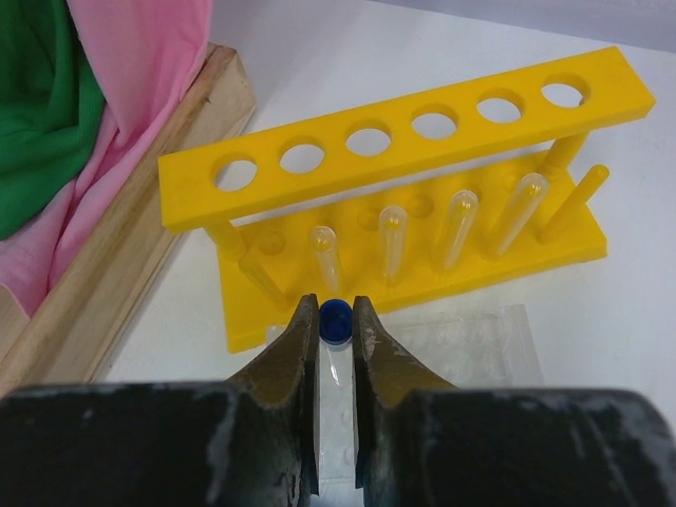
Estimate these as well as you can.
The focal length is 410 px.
By what amount is the spot at (63, 322) deeper than the spot at (251, 373)? Approximately 12.6 centimeters.
Check whether the distance from the camera to the spot at (313, 338) is below 8.2 centimeters. Return a boolean. False
How far away does the spot at (524, 257) sit from the point where this was shot? Approximately 24.0 centimeters.
Judging from the image, how far is the spot at (63, 322) from the spot at (455, 299)? Approximately 21.4 centimeters.
From the viewpoint of this shot, is the spot at (521, 247) under 50 centimeters away? Return a boolean. True
How far apart, point to point, are the spot at (524, 257) and the spot at (521, 247)? Approximately 0.6 centimeters.
Depth estimate for the spot at (592, 184), please. Approximately 18.8 centimeters.
Let me know the depth of the spot at (455, 299). Approximately 24.7 centimeters.
